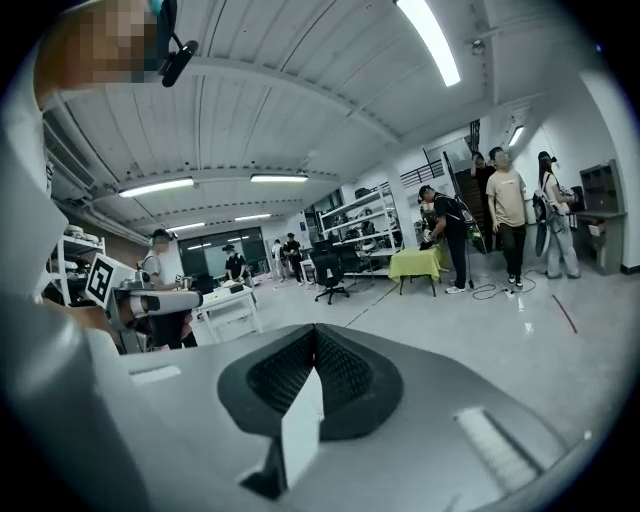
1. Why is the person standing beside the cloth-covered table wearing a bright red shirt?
The shirt is dark, not red.
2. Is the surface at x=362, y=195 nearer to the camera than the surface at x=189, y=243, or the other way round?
The surface at x=362, y=195.
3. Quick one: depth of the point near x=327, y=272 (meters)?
2.66 meters.
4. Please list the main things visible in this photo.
People, tables, shelves, a chair, ceiling lights, gripper jaws
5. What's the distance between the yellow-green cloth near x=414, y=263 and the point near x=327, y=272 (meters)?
1.42 meters.
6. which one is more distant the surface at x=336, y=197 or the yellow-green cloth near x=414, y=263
The surface at x=336, y=197.
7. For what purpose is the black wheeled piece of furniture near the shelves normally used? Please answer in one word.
Sitting
